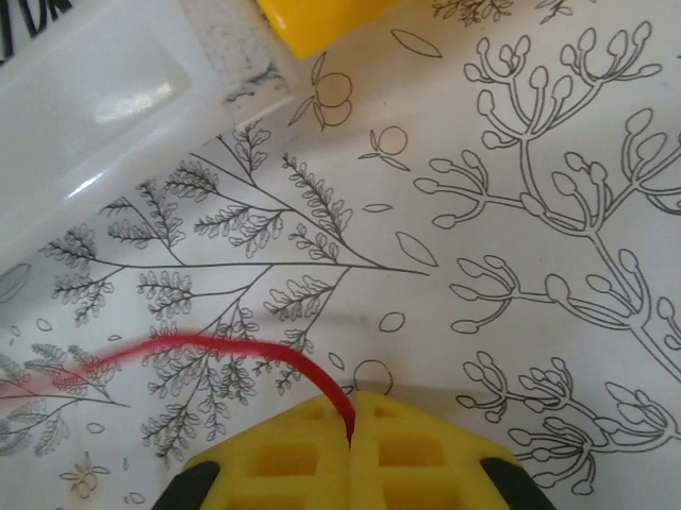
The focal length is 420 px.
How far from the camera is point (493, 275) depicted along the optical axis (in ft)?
0.29

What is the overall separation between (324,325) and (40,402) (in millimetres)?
99

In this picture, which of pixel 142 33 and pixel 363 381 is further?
pixel 363 381

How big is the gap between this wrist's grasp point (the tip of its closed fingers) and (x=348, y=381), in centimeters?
0.7

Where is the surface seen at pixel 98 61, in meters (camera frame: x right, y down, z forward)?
(-0.042, -0.033, 0.070)

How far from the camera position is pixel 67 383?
125 mm

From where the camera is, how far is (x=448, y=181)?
9.1 cm

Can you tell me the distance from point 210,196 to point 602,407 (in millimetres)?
102

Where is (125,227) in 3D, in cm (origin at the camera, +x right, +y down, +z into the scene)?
(-6.4, -0.8, 12.1)

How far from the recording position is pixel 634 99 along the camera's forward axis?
0.263ft

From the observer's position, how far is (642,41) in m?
0.08

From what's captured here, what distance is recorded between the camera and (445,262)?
9.1cm

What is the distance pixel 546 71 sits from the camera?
0.09m

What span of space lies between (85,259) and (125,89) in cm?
7.3

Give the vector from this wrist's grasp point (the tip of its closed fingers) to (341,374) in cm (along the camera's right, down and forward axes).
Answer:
(-0.2, -0.8, 0.4)

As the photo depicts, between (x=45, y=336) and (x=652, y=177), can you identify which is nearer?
(x=652, y=177)

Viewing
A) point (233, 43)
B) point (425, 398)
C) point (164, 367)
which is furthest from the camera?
point (164, 367)

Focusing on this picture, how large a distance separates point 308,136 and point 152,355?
0.07 metres

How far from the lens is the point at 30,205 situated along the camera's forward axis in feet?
0.28

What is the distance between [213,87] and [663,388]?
9.8 cm

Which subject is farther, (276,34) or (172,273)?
(172,273)

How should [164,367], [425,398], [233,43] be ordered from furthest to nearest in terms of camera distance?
[164,367] → [425,398] → [233,43]

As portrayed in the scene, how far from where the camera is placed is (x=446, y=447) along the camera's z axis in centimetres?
6.7

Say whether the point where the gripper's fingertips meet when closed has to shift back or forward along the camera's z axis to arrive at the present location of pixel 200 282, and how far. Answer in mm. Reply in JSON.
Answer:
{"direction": "forward", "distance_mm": 18}

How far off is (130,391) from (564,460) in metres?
0.11

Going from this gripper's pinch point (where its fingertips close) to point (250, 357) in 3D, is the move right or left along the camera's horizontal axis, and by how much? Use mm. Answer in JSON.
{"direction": "left", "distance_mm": 25}

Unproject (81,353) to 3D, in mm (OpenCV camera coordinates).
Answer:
(-79, 30, 124)
